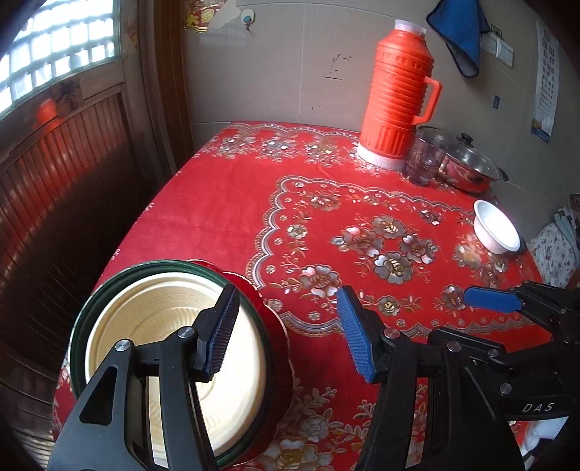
| estimated depth of point (108,186) (centimetres) | 42.2 |
| estimated depth of point (220,178) (centimetres) | 39.2 |
| estimated depth of point (166,79) (centimetres) | 46.8 |
| estimated depth of point (374,73) (centimetres) | 34.9 |
| estimated depth of point (469,257) (centimetres) | 28.7 |
